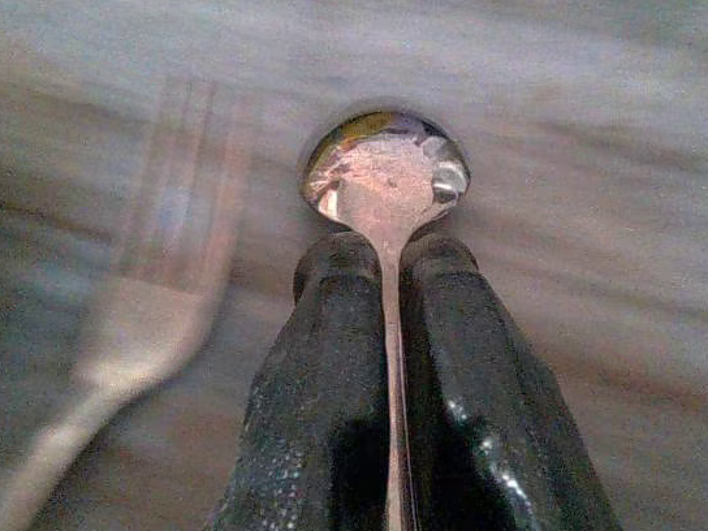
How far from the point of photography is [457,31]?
0.600 ft

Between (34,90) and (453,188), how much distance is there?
13.2 centimetres

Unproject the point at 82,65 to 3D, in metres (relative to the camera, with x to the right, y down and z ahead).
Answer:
(-0.089, -0.065, 0.168)

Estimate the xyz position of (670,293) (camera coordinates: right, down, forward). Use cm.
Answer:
(7.0, 0.6, 11.4)

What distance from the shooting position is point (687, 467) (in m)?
0.092

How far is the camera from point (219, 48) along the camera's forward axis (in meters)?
0.174

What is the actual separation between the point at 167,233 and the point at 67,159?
4.2 centimetres

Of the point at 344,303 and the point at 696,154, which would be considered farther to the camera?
the point at 696,154

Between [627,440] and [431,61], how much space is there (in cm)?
12.8

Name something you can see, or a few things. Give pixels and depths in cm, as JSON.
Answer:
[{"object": "spoon", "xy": [387, 177], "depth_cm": 12.6}]

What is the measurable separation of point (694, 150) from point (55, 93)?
189 mm

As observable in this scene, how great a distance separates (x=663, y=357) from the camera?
105 mm

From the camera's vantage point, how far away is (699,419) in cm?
9.7

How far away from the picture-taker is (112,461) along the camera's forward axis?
0.305 ft

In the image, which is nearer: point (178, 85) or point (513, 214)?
point (513, 214)

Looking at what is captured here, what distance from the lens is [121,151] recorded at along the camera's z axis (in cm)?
14.2

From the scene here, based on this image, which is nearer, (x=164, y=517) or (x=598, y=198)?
(x=164, y=517)

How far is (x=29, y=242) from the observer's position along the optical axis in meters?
0.122
